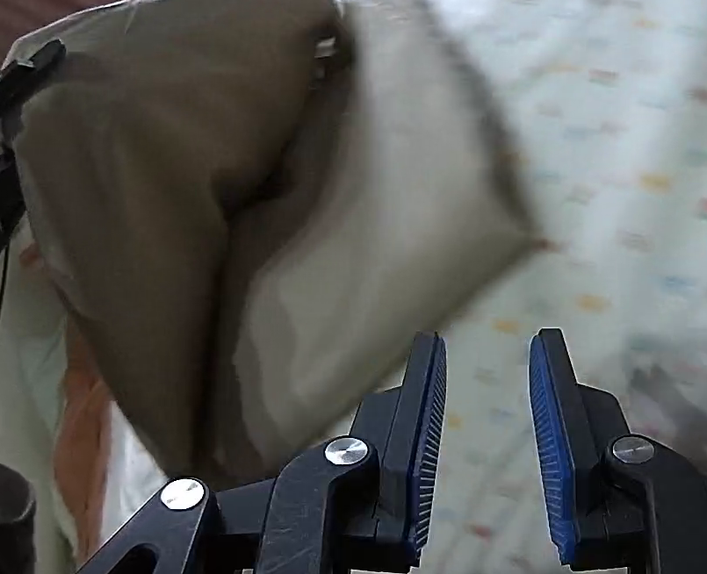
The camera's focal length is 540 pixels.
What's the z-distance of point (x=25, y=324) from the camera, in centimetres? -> 142.0 cm
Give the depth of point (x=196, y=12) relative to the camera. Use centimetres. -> 27.3 cm
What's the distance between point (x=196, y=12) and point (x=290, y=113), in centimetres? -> 8.8 cm
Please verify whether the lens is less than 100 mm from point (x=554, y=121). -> No
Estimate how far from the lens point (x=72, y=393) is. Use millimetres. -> 1186 mm
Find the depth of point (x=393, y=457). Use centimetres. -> 8.5 cm
